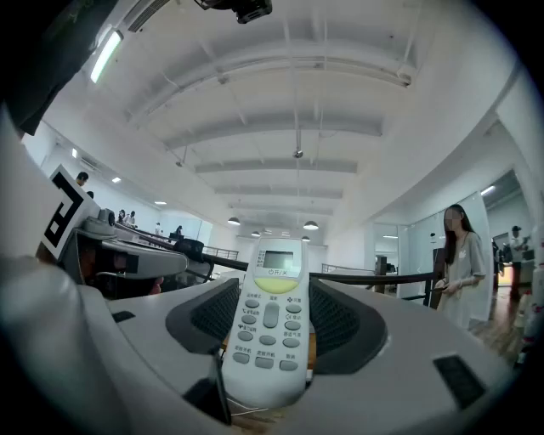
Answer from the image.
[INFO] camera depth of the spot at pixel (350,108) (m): 1.8
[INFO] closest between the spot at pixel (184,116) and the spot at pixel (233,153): spot at pixel (184,116)
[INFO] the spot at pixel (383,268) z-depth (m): 2.0
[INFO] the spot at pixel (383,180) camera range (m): 2.0
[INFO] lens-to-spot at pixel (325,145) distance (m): 2.9
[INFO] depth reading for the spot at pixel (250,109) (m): 2.2
